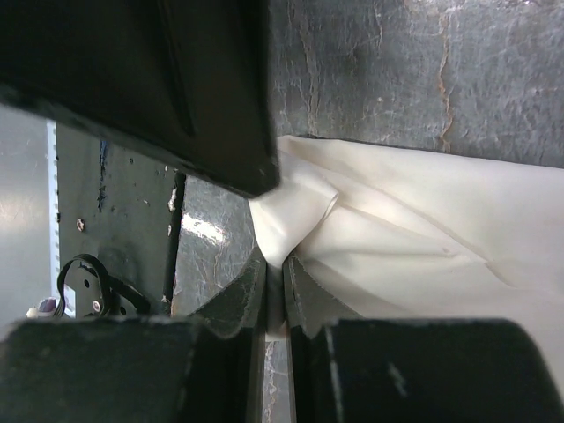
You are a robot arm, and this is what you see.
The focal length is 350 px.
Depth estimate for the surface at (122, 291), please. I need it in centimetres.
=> 22.4 centimetres.
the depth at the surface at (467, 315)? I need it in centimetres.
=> 11.2 centimetres.
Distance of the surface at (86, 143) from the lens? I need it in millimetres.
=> 214 millimetres.
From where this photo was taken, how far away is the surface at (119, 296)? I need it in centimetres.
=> 22.3 centimetres.
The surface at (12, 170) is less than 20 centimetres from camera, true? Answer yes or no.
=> No.
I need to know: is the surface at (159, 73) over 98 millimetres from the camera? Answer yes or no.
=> No.
